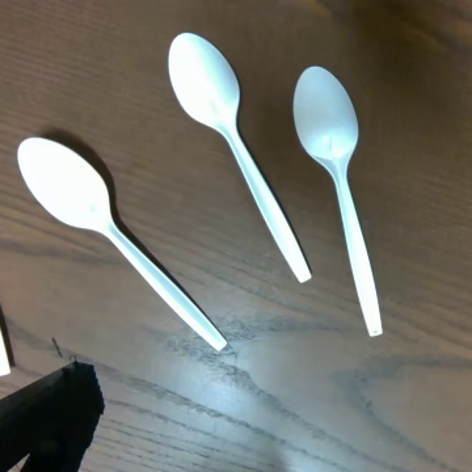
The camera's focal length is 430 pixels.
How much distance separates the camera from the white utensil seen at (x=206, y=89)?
0.256 meters
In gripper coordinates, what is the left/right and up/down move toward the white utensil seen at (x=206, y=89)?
0.052 meters to the left and 0.039 meters up
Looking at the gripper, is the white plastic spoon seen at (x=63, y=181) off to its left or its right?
Left
